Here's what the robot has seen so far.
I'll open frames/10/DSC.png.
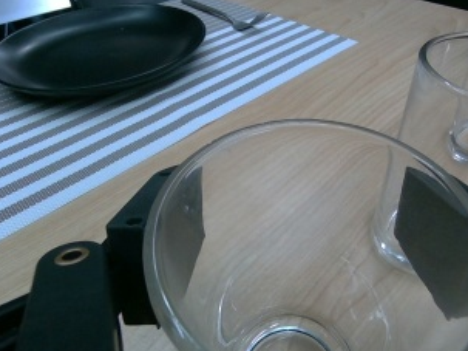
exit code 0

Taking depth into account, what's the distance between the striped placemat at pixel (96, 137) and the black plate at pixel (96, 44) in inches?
6.6

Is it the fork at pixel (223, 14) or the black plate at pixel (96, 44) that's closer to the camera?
black plate

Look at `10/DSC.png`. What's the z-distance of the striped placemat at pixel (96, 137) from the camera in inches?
11.3

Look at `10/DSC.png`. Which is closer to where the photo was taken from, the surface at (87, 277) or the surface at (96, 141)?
surface at (87, 277)

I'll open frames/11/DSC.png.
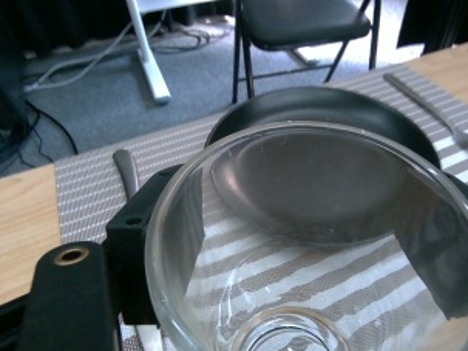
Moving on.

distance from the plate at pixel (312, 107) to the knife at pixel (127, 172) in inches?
7.9

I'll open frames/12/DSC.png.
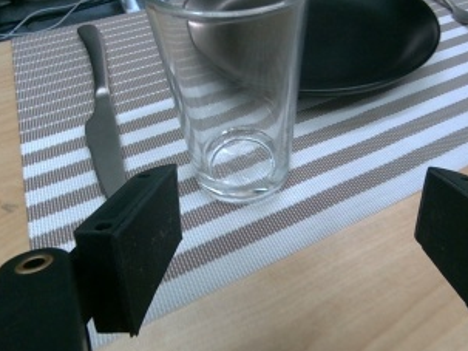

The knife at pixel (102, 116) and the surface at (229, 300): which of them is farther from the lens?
knife at pixel (102, 116)

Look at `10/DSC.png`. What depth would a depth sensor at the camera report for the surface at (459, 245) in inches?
3.0

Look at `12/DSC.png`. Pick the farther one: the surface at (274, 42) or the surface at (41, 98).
surface at (41, 98)

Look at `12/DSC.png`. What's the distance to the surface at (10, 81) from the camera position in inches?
11.2

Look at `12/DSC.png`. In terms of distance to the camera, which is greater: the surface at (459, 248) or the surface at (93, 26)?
surface at (93, 26)

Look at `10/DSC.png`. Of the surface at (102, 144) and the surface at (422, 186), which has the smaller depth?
surface at (422, 186)

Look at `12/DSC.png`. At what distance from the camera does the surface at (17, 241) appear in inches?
7.6

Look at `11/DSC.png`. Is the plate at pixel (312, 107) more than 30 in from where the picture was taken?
no

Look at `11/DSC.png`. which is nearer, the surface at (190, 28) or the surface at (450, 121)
surface at (450, 121)

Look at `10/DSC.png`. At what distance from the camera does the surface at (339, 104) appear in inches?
11.6

